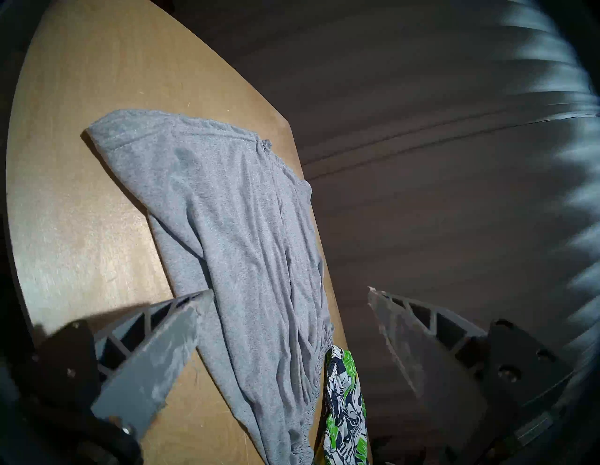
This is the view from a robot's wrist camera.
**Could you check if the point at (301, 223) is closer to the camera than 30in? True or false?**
True

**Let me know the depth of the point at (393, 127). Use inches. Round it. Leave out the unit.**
40

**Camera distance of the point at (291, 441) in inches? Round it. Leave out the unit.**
9

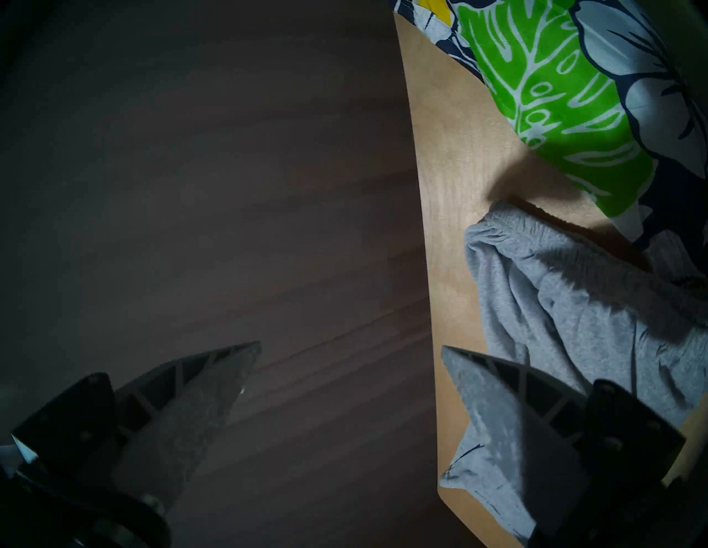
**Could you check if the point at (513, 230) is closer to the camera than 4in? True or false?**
False

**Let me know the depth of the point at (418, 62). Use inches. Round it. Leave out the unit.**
8

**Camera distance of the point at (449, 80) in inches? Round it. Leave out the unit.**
8

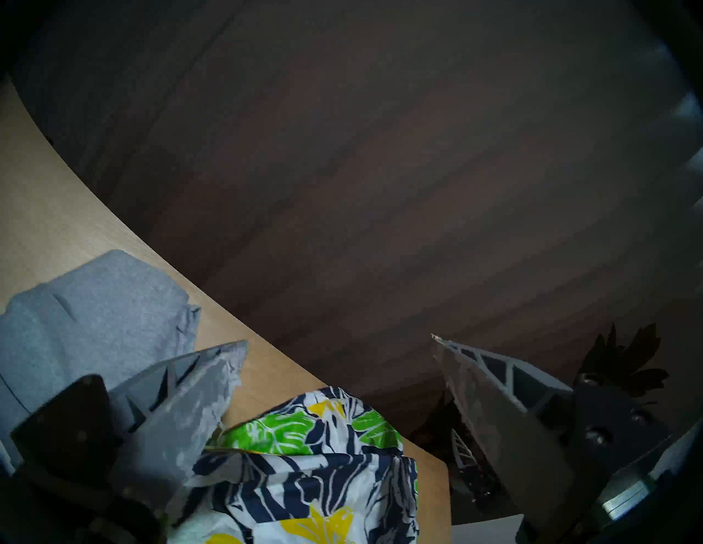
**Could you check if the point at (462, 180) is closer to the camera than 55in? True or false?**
True

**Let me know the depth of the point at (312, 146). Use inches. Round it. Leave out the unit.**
28

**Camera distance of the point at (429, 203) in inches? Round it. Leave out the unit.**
30

